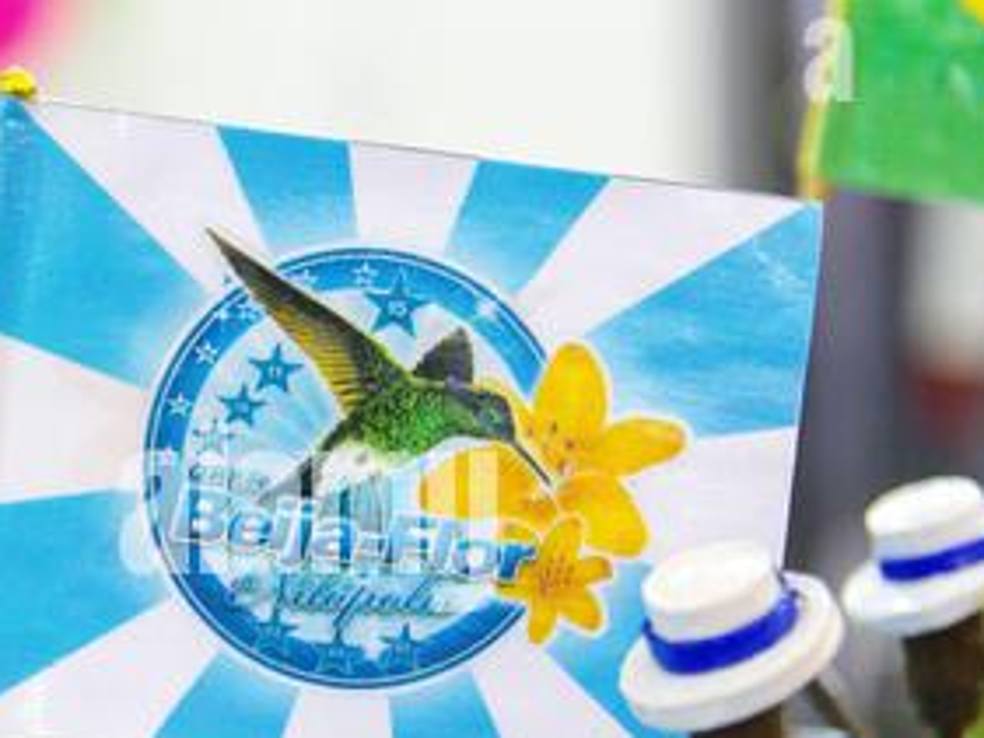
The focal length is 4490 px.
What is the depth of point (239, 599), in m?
0.584
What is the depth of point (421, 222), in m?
0.586
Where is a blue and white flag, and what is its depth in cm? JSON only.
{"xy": [348, 456], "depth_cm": 58.1}
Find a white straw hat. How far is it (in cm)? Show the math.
Location: (726, 638)
Endpoints: (621, 690), (828, 592)
Size in the image = √((828 − 621)² + (690 − 592)²) = 229 px
True size ≈ 2.7 cm
Depth = focal length × true size / size in the image = 4490 × 2.7 / 229 = 52.9 cm
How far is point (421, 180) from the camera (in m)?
0.586
